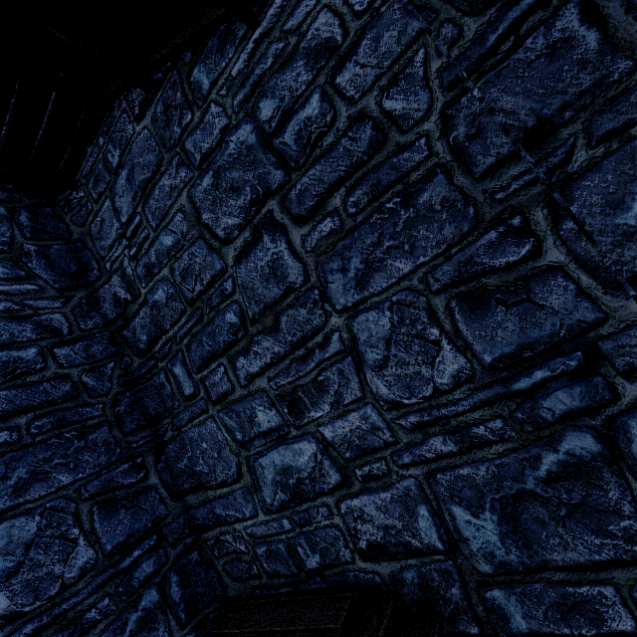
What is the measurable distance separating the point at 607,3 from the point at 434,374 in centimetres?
222

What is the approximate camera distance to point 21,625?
266cm

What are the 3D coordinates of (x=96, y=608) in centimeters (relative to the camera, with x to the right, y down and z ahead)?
(-210, 275, 301)

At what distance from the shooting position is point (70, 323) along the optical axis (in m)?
4.13

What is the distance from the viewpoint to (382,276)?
2.40 metres

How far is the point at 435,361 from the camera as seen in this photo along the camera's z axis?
2277 millimetres

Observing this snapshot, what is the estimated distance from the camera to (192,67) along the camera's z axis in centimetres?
314

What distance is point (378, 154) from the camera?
231cm

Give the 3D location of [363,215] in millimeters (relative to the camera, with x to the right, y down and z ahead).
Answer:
(344, -783, 2422)

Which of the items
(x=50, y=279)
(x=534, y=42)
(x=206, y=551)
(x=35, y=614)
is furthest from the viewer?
(x=50, y=279)

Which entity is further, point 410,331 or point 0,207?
point 0,207

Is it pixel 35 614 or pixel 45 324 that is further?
pixel 45 324

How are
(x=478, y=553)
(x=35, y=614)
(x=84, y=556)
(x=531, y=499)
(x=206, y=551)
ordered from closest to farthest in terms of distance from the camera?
(x=531, y=499)
(x=478, y=553)
(x=35, y=614)
(x=84, y=556)
(x=206, y=551)

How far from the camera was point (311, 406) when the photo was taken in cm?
289

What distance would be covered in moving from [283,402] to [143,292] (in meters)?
2.38

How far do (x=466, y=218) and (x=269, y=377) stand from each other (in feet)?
7.07

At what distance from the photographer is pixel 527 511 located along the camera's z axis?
6.86 ft

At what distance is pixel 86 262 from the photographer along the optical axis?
4.50 metres

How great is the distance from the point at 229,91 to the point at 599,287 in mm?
3279

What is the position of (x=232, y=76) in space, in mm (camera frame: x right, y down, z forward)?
(-784, -2207, 2900)

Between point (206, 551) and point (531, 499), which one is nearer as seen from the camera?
point (531, 499)

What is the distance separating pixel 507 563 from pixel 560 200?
239 cm

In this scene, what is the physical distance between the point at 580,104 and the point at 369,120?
1.23 meters
